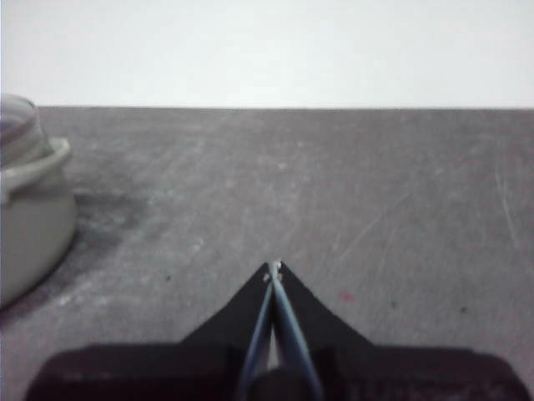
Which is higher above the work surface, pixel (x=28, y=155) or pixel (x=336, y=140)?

pixel (x=28, y=155)

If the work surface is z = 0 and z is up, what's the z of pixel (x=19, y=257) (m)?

0.05

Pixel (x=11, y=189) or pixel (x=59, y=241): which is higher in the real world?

pixel (x=11, y=189)

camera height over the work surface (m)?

0.23

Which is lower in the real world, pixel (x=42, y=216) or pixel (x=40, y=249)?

pixel (x=40, y=249)

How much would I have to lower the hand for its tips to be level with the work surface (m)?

0.14

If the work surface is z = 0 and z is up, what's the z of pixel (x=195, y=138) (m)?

0.00

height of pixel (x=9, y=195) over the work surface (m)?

0.10

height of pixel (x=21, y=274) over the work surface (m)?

0.04

